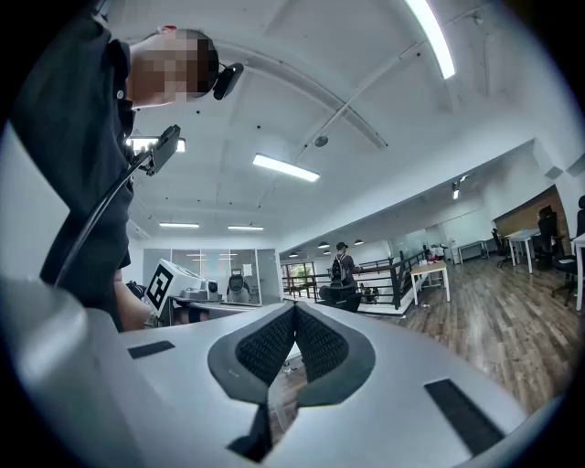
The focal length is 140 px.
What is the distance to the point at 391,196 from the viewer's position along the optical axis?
7.754ft

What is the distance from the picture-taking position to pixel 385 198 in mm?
2470

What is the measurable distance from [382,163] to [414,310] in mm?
3097

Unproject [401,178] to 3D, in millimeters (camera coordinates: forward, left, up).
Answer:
(2179, -2050, 1045)

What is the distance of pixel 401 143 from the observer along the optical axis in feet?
6.811

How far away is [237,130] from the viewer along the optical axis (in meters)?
1.990

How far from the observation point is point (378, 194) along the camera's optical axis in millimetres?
2594

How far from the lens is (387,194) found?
2.438 meters

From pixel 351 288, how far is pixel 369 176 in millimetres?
2645

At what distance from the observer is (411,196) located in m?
2.040

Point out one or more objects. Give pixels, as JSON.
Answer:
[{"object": "person", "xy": [343, 262]}]

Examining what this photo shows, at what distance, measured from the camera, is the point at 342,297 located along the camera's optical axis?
1.060 m

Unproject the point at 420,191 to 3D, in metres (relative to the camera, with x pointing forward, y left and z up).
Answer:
(1.889, -2.216, 0.731)
